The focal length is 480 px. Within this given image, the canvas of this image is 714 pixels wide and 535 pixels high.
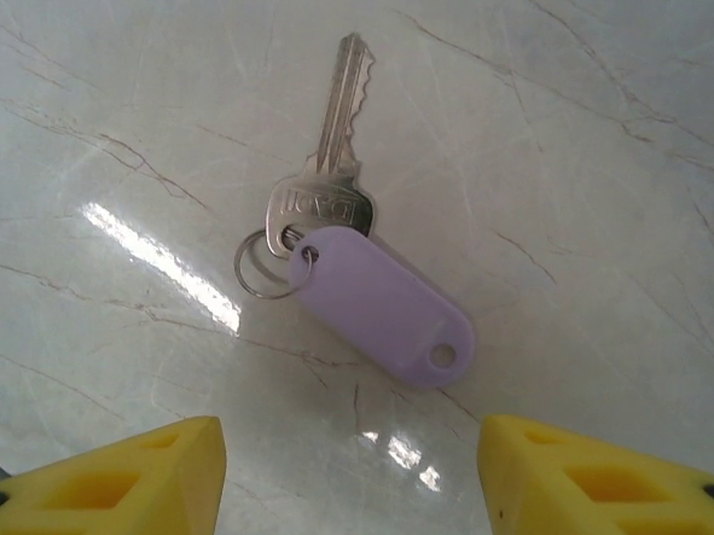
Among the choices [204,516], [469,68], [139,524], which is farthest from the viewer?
[469,68]

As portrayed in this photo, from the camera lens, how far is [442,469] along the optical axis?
117 millimetres

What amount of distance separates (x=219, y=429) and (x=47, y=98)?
0.089 metres

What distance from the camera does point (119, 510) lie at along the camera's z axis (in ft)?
0.196

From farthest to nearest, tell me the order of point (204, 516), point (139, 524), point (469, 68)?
point (469, 68) → point (204, 516) → point (139, 524)

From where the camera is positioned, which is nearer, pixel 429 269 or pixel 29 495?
pixel 29 495

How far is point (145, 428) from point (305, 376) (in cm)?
4.5

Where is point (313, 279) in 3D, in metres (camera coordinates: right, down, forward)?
(-0.010, 0.003, 0.112)

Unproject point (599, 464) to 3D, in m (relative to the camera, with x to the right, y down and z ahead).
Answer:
(0.036, 0.029, 0.071)

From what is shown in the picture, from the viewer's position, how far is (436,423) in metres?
0.116

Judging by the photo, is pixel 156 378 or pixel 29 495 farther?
pixel 156 378

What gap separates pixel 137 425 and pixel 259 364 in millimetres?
37

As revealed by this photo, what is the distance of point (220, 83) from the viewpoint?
0.354 ft

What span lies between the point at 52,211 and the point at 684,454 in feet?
0.535

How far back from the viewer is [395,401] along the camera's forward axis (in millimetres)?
116

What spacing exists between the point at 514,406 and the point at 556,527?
0.053 meters

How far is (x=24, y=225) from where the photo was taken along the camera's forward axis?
116 millimetres

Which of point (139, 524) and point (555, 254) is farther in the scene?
point (555, 254)

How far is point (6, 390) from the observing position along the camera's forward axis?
0.400 ft

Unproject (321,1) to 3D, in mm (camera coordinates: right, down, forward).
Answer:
(-8, -59, 104)

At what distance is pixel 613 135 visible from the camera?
4.11 inches

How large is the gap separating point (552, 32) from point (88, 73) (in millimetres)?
106

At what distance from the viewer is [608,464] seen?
71 millimetres
